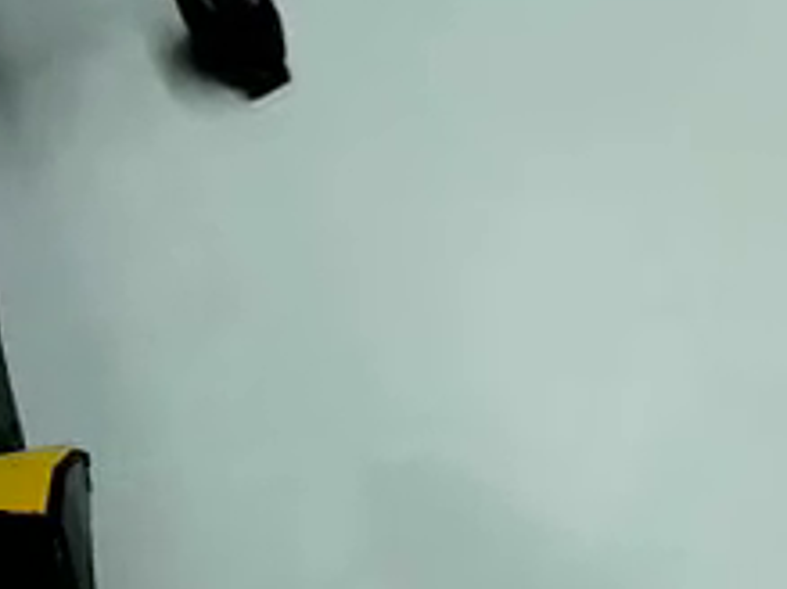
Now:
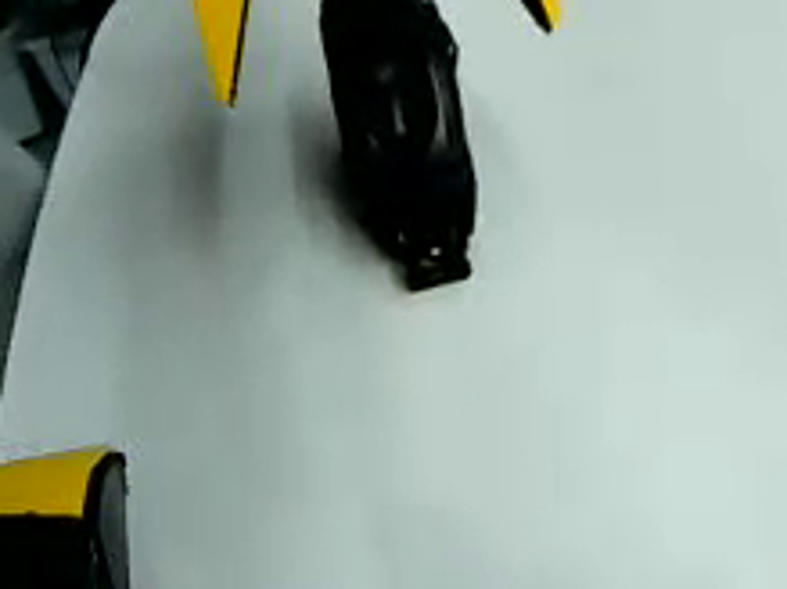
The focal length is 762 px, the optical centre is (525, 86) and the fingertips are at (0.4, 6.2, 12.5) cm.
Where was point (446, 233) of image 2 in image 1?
[267, 57]
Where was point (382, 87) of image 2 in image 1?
out of view
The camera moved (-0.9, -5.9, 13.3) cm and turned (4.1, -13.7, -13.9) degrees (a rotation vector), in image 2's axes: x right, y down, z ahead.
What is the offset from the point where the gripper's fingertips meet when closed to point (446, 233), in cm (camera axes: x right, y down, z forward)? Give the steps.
Same point in image 1: (267, 57)
Lens distortion: small
Corrected for the turn = (267, 57) rotated by (-4.1, 13.7, 13.9) degrees = (464, 75)
Shift in y = 75 - 233 = -158 px
Pixels from centre = 75 - 86 = -11 px
Depth = (focal length * move down - pixels from centre * move ahead) / shift = (762 * (-5.9) - (-11) * 13.3) / (-158) = (-4495.8 - (-146.3)) / (-158) = -4349.5 / (-158) = 27.5 cm
Right of the camera = (x - centre x) * depth / focal length = (446 - 525) * 27.5 / 762 = -2.9 cm
Down from the camera = (y - centre y) * depth / focal length = (233 - 86) * 27.5 / 762 = 5.3 cm
From the fingertips = (right, down, depth) - fingertips = (-2.9, 5.3, 27.5) - (0.4, 6.2, 12.5) = (-3.3, -0.9, 15.0) cm
If I closed now, would that point be between the fingertips? no
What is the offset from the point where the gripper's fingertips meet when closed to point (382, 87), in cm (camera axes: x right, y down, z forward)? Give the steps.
Same point in image 1: out of view, so can't triangulate
Estimated depth: about 26.4 cm
Right of the camera = (x - centre x) * depth / focal length = (382 - 525) * 26.4 / 762 = -5.0 cm
Down from the camera = (y - centre y) * depth / focal length = (87 - 86) * 26.4 / 762 = 0.0 cm
From the fingertips = (right, down, depth) - fingertips = (-5.0, 0.0, 26.4) - (0.4, 6.2, 12.5) = (-5.4, -6.2, 13.9) cm
If I closed now, would that point be between the fingertips? no
